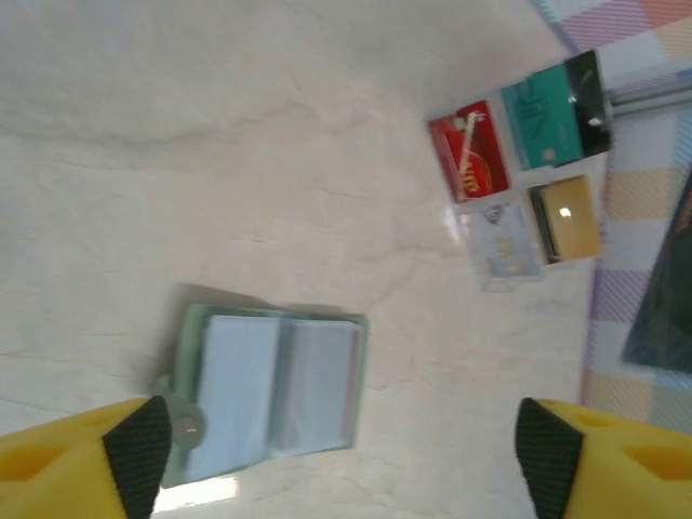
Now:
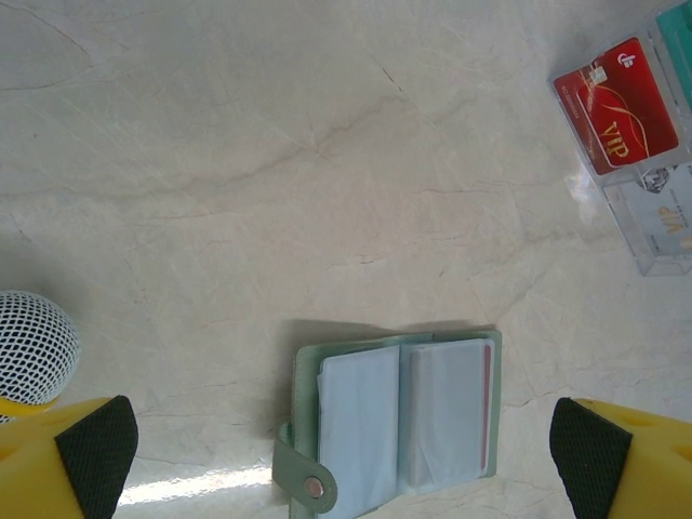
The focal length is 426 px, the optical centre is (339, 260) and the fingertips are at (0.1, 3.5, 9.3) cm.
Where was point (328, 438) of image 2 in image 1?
[207, 390]
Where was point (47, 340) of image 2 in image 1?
out of view
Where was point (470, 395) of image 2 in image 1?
[338, 371]
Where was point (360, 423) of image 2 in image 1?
[238, 383]
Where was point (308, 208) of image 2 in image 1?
[213, 183]
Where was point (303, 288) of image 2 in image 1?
[199, 254]
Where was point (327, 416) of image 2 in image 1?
[208, 369]
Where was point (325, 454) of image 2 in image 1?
[203, 403]
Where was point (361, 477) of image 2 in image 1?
[234, 431]
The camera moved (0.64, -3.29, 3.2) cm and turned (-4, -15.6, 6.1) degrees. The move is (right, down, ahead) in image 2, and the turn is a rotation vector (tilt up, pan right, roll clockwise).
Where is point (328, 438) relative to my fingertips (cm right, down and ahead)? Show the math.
In image 1: (207, 390)
Lens distortion: small
With the camera's turn undone = (207, 390) rotated by (4, 15.6, -6.1) degrees = (340, 360)
Shift in y = 360 - 438 = -78 px
Pixels from centre = 360 - 260 = 100 px
Depth = (focal length · move down - pixels from centre · move ahead) / shift = (426 · (-3.29) - 100 · 3.2) / (-78) = (-1401.54 - 320) / (-78) = -1721.54 / (-78) = 22.1 cm
Right of the camera = (x - centre x) · depth / focal length = (328 - 339) · 22.1 / 426 = -0.6 cm
Down from the camera = (y - centre y) · depth / focal length = (438 - 260) · 22.1 / 426 = 9.2 cm
From the fingertips = (right, down, depth) - fingertips = (-0.6, 9.2, 22.1) - (0.1, 3.5, 9.3) = (-0.7, 5.7, 12.8) cm
Between the fingers? no
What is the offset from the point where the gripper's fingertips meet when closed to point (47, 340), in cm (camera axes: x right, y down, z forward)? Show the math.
In image 1: out of view, so can't triangulate
Depth by eye ≈ 15.9 cm
Right of the camera ≈ -11.1 cm
Down from the camera ≈ 3.0 cm
From the fingertips = (right, down, depth) - fingertips = (-11.1, 3.0, 15.9) - (0.1, 3.5, 9.3) = (-11.2, -0.5, 6.6) cm
Between the fingers? no
